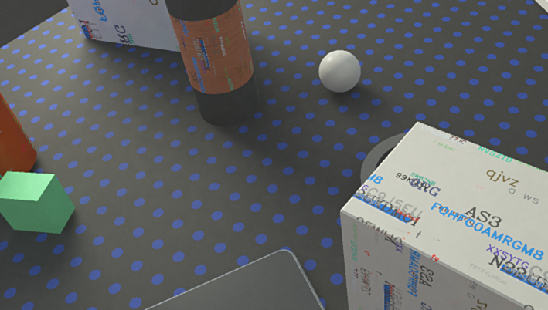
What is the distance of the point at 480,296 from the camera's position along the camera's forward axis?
7.79 inches

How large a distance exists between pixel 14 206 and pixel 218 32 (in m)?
0.211

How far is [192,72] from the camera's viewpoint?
1.563 feet

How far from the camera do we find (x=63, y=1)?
1.777 m

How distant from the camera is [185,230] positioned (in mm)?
431

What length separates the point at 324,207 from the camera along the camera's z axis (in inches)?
16.82

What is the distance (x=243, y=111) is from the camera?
1.656 ft

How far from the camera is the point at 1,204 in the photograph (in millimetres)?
433

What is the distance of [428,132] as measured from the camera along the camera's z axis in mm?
250

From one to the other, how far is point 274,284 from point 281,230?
0.174ft

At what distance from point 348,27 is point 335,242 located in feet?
0.951

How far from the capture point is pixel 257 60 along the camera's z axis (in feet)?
1.903

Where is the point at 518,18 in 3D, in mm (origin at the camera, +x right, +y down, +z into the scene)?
(262, -147, 569)

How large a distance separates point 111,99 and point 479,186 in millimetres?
434

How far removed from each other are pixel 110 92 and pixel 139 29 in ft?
0.280

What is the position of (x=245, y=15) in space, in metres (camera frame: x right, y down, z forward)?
(-0.034, -0.169, 0.650)

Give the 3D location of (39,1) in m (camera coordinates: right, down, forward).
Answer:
(-0.732, -0.483, 1.712)
